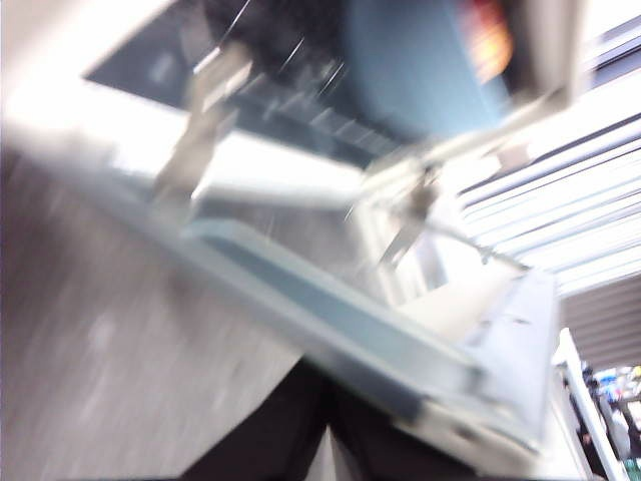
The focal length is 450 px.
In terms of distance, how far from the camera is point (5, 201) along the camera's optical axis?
0.17 metres

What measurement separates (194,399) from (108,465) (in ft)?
0.16

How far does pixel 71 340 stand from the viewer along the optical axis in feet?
0.58

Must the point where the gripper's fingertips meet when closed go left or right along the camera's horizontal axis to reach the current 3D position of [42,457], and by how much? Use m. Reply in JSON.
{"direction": "left", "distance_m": 0.098}

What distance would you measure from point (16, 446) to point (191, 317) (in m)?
0.09

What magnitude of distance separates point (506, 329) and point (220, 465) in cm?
8.4

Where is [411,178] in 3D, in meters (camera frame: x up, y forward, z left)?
(0.052, 0.377, -0.069)

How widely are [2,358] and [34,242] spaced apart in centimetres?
4.6

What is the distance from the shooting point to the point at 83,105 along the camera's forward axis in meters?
0.16

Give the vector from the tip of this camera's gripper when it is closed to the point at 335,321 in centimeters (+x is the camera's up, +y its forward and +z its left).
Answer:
(1.2, -2.3, -0.1)

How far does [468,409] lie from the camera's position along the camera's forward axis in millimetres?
73

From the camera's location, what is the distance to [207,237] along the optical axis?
0.420 feet

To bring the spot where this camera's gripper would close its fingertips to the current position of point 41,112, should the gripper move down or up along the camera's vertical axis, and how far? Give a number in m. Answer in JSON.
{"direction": "up", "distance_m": 0.072}

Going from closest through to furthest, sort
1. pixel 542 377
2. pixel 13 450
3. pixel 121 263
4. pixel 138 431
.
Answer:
pixel 542 377
pixel 13 450
pixel 138 431
pixel 121 263

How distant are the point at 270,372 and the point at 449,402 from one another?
0.21 m

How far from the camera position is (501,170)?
36.6 cm

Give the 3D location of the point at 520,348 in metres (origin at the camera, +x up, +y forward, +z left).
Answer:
(-0.026, 0.110, -0.046)

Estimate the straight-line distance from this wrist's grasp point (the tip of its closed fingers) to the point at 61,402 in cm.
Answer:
11.1

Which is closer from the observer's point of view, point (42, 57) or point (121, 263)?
point (42, 57)

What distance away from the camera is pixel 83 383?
6.89 inches

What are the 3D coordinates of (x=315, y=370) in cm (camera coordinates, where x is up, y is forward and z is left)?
(-2.8, 10.0, 0.3)

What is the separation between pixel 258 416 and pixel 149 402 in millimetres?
133

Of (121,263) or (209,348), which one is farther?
(209,348)

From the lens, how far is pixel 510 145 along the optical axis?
13.66 inches

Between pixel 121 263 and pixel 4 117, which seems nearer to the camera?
pixel 4 117

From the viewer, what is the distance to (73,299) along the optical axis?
183 millimetres

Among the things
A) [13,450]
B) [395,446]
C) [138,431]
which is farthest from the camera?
[138,431]
